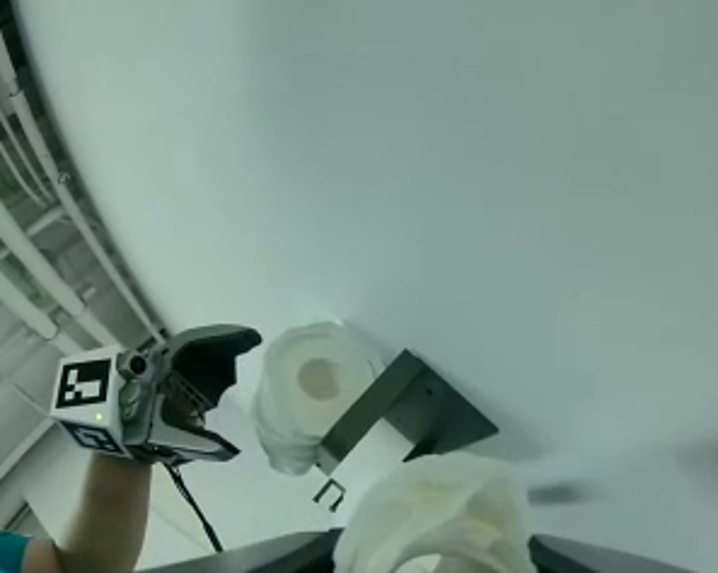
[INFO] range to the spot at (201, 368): 39.0 cm.
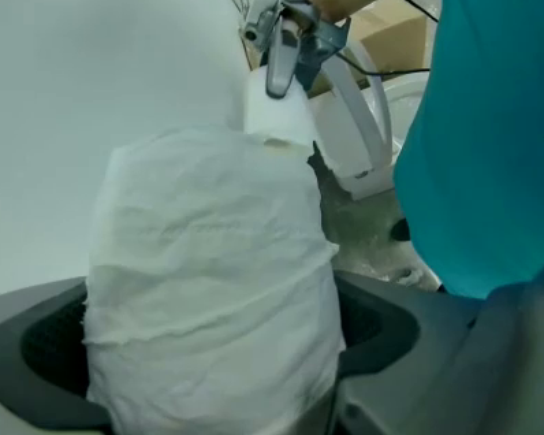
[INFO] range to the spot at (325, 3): 20.7 cm.
